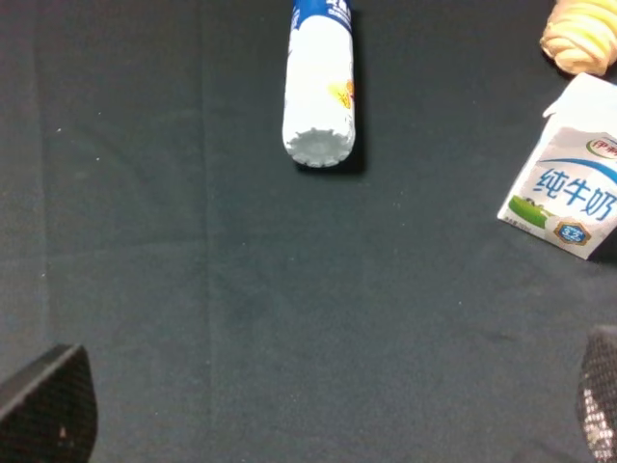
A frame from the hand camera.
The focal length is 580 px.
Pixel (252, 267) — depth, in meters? about 0.387 meters
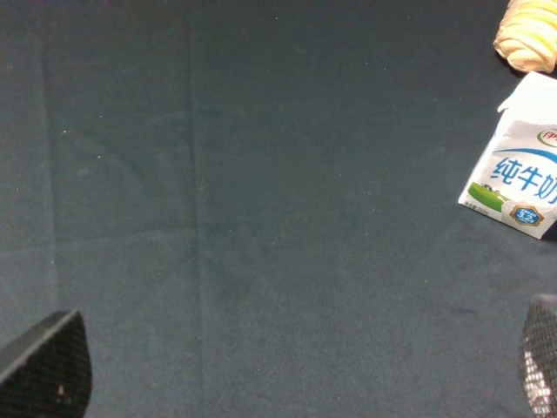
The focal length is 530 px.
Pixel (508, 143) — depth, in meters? about 0.346 meters
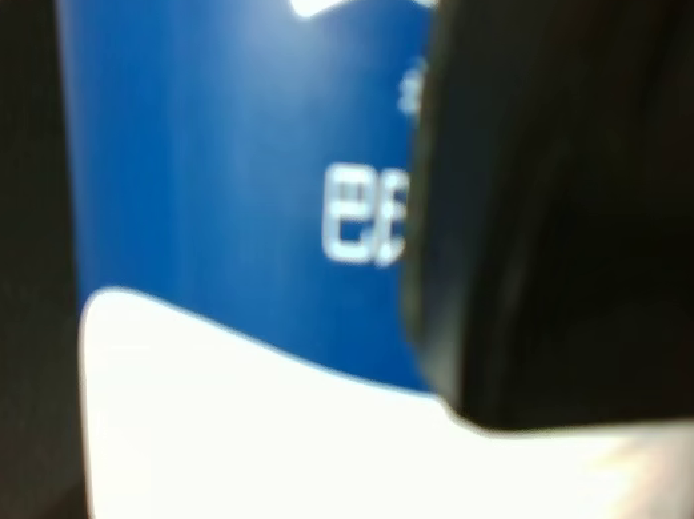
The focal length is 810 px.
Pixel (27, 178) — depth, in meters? about 0.487 meters
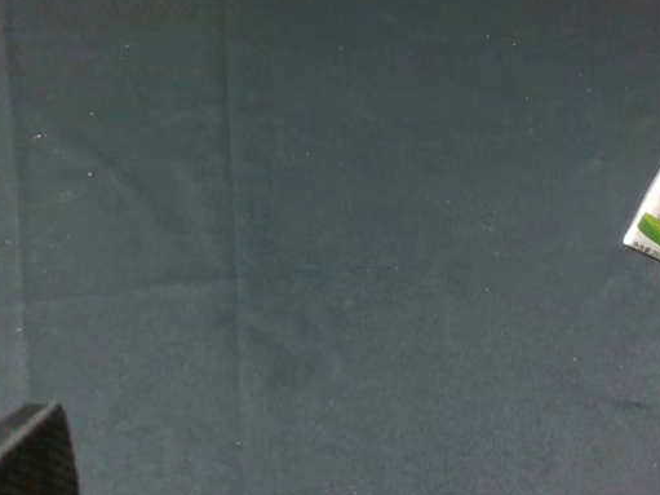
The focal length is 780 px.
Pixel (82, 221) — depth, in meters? about 0.422 meters
